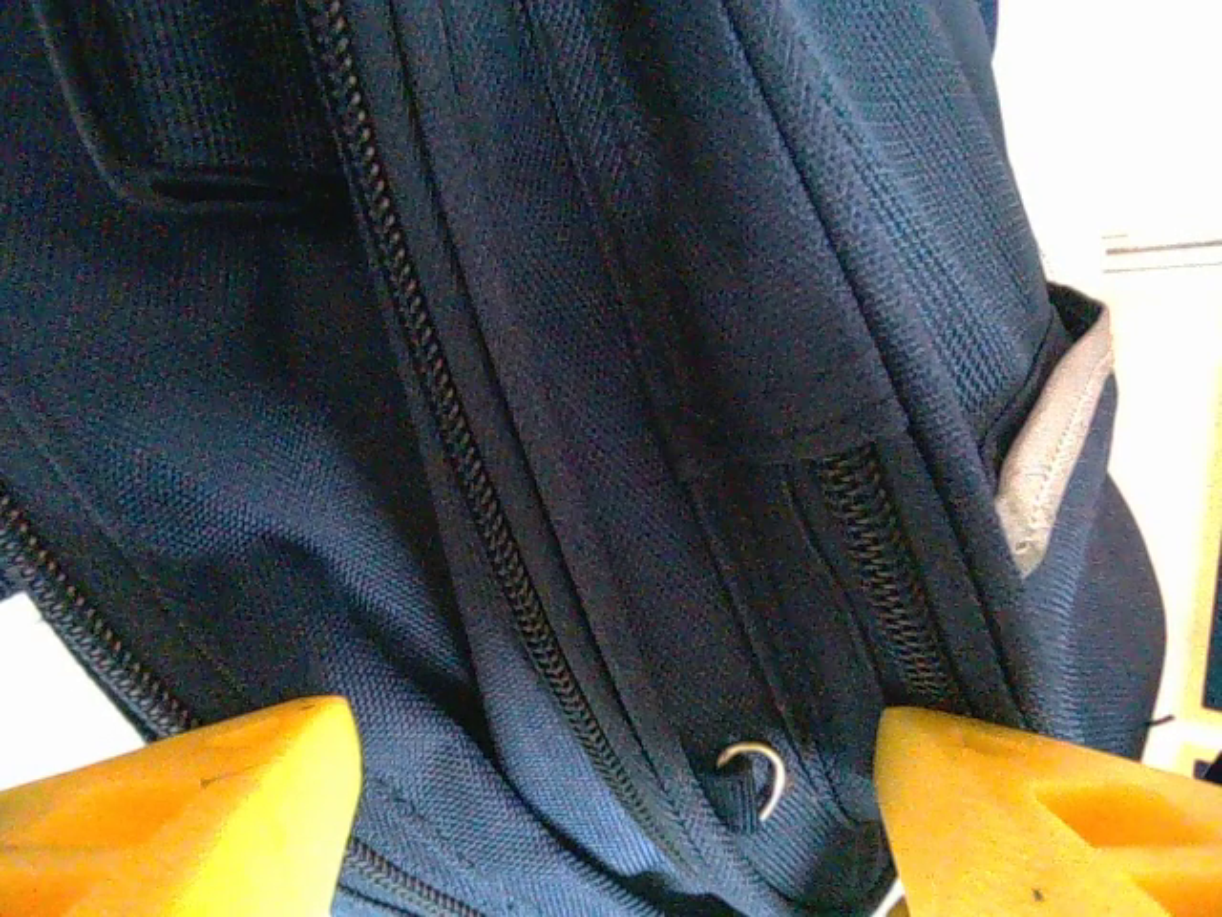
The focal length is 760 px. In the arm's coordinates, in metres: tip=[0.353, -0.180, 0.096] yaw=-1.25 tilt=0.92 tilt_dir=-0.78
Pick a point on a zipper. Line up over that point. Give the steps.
Zipper: at (850, 476)
Going straight down, the gripper lands at: (600, 731)
Offset right in the picture ≈ 0.010 m
Offset up in the picture ≈ 0.034 m
Picture right, in the arm's axes = (cos(yaw), sin(yaw)) = (cos(-1.25), sin(-1.25)) = (0.315, -0.949)
Picture up, in the arm's axes = (-sin(yaw), cos(yaw)) = (0.949, 0.315)
Move = offset right × picture right + offset up × picture up = 0.010 × (0.315, -0.949) + 0.034 × (0.949, 0.315) = (0.035, 0.001) m
Goal = tip + move = (0.353, -0.180) + (0.035, 0.001) = (0.388, -0.179) m
Length of the move = √(0.035² + 0.001²) = 0.035 m
Lined up before moving (within 0.02 m)? 0.035 ≥ 0.02, so no
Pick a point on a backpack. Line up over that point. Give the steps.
Backpack: at (592, 390)
Going straight down, the gripper lands at: (600, 731)
Offset right in the picture ≈ -0.002 m
Offset up in the picture ≈ 0.043 m
Picture right, in the arm's axes = (cos(yaw), sin(yaw)) = (cos(-1.25), sin(-1.25)) = (0.315, -0.949)
Picture up, in the arm's axes = (-sin(yaw), cos(yaw)) = (0.949, 0.315)
Move = offset right × picture right + offset up × picture up = -0.002 × (0.315, -0.949) + 0.043 × (0.949, 0.315) = (0.040, 0.015) m
Goal = tip + move = (0.353, -0.180) + (0.040, 0.015) = (0.393, -0.165) m
Length of the move = √(0.040² + 0.015²) = 0.043 m
Lined up before moving (within 0.02 m)? 0.043 ≥ 0.02, so no
